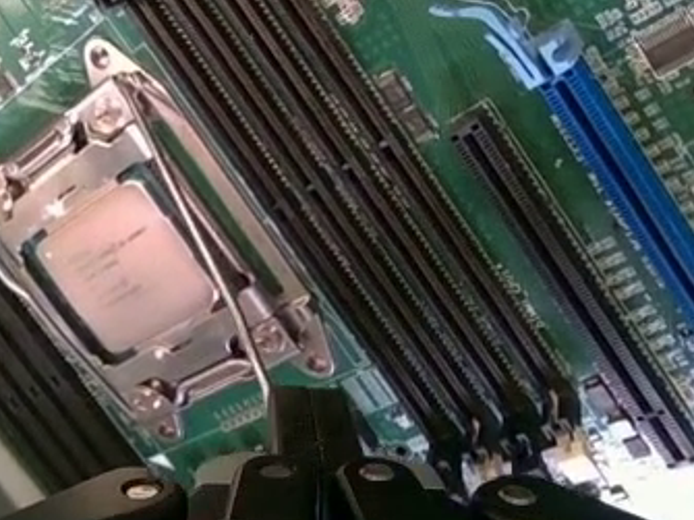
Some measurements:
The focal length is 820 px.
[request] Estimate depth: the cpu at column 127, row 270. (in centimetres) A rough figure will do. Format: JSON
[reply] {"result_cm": 21}
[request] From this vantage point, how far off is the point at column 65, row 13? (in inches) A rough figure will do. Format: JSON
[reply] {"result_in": 7}
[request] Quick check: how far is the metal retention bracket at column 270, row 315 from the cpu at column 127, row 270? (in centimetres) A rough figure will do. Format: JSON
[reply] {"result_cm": 4}
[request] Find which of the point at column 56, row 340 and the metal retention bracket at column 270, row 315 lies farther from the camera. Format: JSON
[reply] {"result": "point at column 56, row 340"}
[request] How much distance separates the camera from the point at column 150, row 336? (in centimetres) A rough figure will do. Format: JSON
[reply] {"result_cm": 22}
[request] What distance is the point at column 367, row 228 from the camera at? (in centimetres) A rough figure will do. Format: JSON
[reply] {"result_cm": 19}
